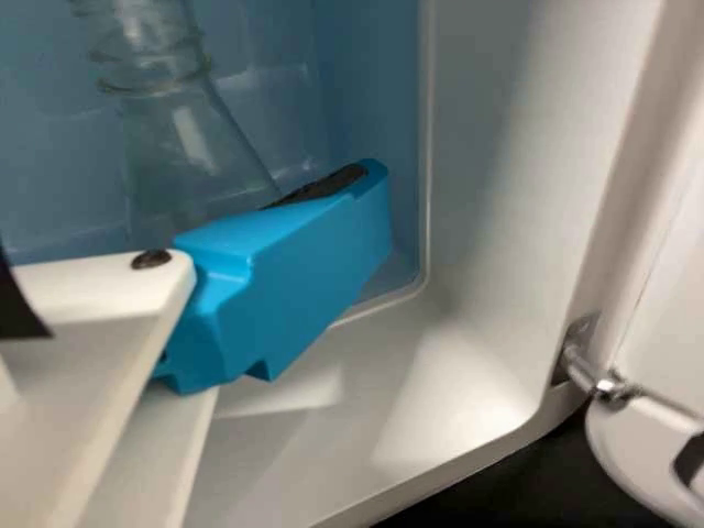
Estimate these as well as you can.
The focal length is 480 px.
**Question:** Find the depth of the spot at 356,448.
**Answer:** 18.0 cm

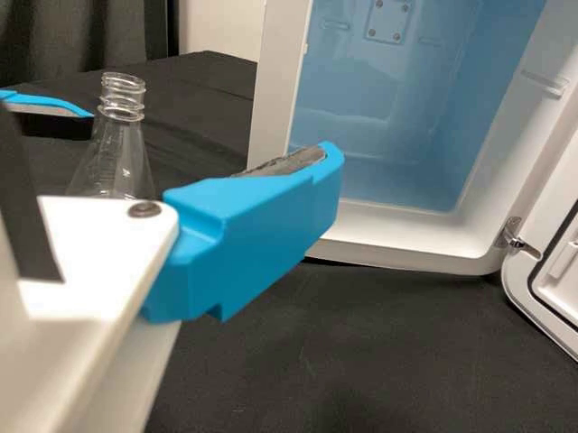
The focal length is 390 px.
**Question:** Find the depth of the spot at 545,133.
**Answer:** 32.5 cm

